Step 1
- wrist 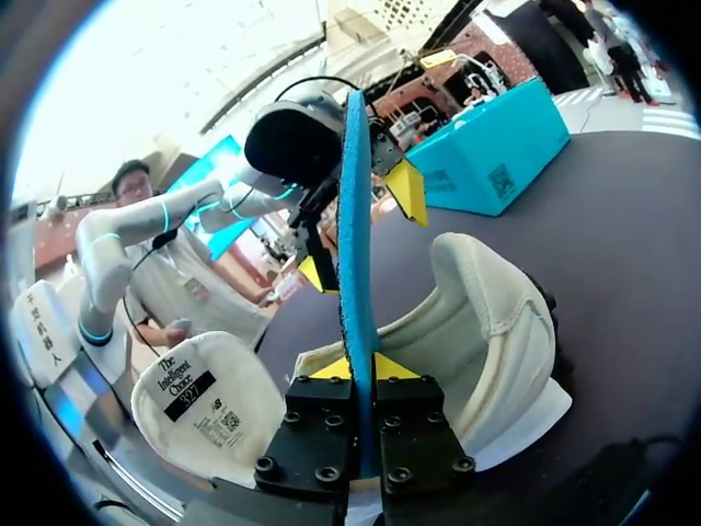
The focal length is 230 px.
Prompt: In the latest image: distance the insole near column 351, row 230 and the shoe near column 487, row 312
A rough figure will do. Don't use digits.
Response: Sixty-one millimetres

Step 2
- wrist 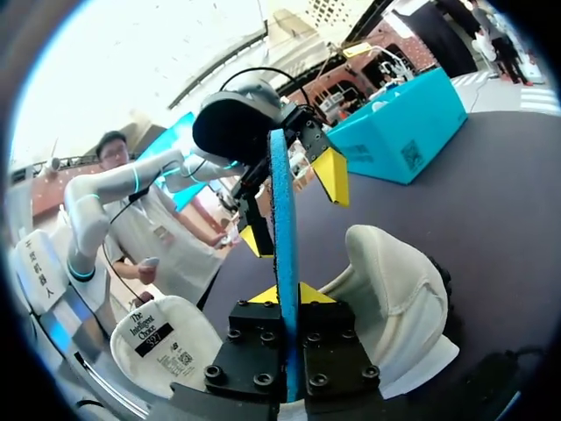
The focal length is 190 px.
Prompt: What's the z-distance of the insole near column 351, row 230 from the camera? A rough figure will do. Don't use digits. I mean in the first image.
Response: Eighty-seven millimetres

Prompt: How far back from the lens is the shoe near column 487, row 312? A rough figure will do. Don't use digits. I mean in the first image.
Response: Seventy-seven millimetres

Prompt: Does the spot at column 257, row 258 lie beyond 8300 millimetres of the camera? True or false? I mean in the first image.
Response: False

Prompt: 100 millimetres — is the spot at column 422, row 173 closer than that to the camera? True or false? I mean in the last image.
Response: False

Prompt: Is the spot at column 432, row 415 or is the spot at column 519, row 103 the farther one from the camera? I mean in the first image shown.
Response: The spot at column 519, row 103

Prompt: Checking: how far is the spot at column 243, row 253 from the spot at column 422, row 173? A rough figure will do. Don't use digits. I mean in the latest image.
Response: Six hundred forty-one millimetres

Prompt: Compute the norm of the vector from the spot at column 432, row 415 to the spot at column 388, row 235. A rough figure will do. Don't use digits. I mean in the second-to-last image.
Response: Five hundred seventy-four millimetres

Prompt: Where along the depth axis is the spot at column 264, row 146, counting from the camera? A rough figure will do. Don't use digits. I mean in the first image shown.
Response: One hundred sixty-two millimetres

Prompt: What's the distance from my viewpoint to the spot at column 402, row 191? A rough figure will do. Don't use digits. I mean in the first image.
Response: One hundred thirty-five millimetres

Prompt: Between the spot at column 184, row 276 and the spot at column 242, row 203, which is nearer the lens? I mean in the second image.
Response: The spot at column 242, row 203

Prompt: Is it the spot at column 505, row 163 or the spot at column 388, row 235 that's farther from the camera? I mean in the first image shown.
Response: The spot at column 388, row 235

